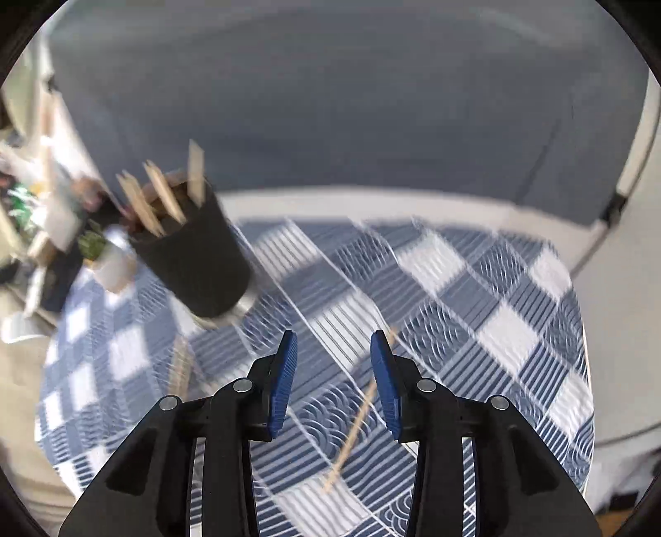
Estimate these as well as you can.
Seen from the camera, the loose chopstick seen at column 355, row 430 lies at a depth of twenty-two centimetres.
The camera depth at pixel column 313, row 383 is twenty-five centimetres.
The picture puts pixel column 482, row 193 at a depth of thirty-six centimetres.
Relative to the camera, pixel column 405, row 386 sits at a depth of eight centimetres.
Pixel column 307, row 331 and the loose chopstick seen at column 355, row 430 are twelve centimetres apart.
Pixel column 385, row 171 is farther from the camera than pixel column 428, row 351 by eleven centimetres.
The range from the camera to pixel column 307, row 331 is twenty-nine centimetres.
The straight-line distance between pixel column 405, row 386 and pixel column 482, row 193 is forty-one centimetres.
